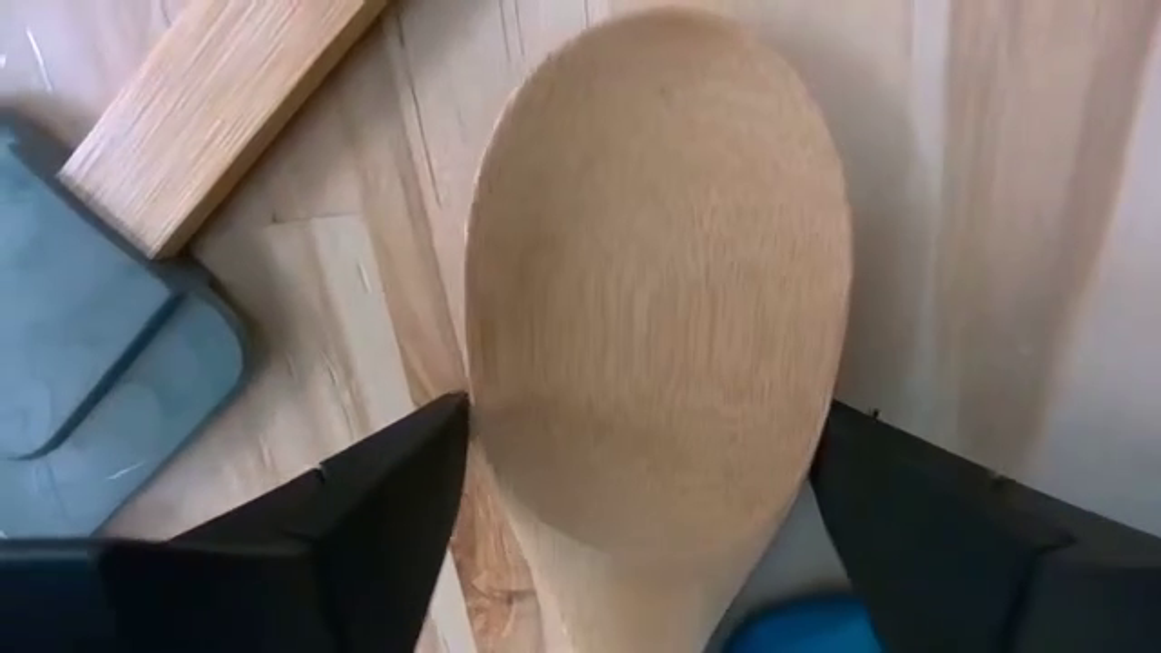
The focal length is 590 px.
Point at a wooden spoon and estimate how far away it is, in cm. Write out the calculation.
Location: (659, 234)
Endpoints: (468, 331), (842, 331)
Apparent size = 842 - 468 = 374 px
True size ~ 5.5 cm
Distance from the camera = focal length * true size / apparent size = 590 * 5.5 / 374 = 8.7 cm
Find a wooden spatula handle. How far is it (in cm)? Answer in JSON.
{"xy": [243, 55], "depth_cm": 7.7}
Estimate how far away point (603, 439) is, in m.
0.092
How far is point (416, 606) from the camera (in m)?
0.083
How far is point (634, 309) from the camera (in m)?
0.087
